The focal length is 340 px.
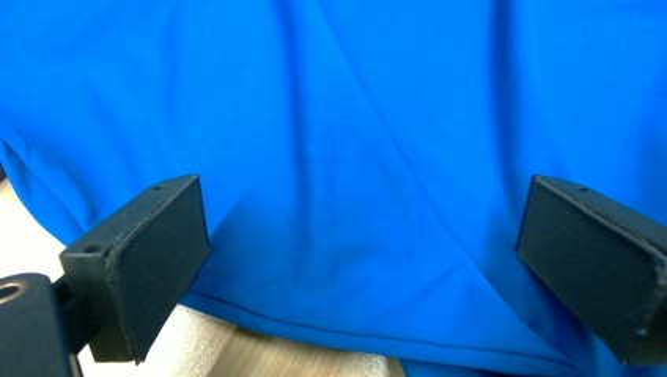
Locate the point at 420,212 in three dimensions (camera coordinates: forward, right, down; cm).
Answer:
(10.8, 2.8, 0.8)

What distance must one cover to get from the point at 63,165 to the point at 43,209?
18mm

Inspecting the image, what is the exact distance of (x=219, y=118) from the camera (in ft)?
0.480

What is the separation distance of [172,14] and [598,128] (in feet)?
0.623

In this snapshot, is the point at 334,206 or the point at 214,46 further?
the point at 214,46

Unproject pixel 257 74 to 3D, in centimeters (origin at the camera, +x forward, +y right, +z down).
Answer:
(15.2, -3.4, -5.1)

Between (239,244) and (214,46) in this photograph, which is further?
(214,46)

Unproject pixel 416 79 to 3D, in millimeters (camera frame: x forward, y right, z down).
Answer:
(148, 36, -48)

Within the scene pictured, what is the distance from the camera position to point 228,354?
0.118 metres

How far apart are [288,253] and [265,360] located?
0.122ft

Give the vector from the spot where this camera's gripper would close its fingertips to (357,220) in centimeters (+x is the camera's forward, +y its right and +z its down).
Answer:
(1.7, -0.1, 1.0)

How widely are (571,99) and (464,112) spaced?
0.049m

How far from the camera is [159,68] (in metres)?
0.155

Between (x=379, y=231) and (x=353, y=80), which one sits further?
(x=353, y=80)

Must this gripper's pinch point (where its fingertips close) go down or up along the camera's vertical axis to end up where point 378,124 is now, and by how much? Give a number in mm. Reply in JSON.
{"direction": "up", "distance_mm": 27}

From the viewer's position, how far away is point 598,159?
11.7cm

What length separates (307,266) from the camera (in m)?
0.125

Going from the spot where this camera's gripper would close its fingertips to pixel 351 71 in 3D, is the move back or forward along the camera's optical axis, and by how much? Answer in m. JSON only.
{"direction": "forward", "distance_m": 0.036}

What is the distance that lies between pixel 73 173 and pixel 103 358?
9.0cm

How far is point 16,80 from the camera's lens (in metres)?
0.153

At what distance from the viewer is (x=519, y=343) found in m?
0.088

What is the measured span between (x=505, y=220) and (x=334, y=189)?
0.200ft

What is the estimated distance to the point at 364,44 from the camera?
15.3 cm

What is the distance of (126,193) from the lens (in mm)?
124

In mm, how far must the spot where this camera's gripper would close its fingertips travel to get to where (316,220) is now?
26
